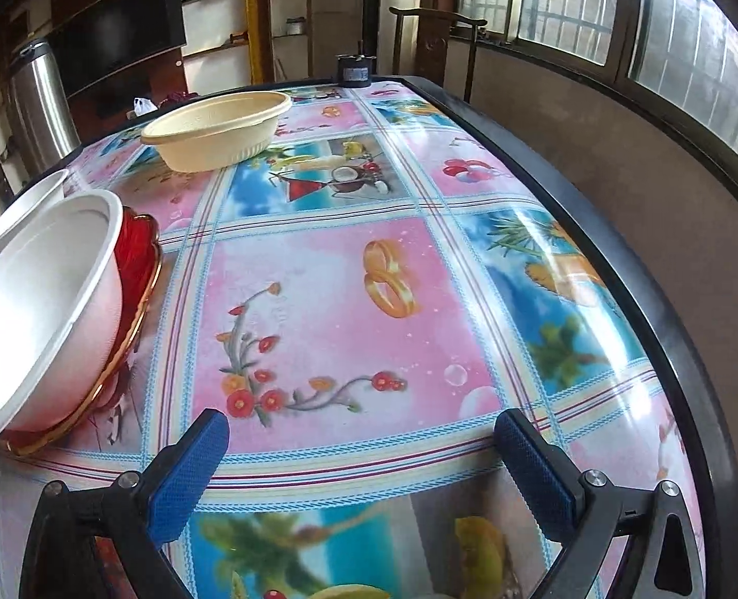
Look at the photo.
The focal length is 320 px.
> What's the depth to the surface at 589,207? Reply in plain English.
It's 0.214 m away.
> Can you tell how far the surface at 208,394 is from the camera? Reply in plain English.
Approximately 0.108 m.
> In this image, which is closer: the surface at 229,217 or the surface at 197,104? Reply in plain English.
Pretty sure it's the surface at 229,217.
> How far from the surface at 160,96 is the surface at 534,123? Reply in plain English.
About 2.307 m, straight-line.
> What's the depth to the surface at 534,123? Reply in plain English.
0.974 m, roughly.
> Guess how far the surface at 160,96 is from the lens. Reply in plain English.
It's roughly 1.544 m from the lens.
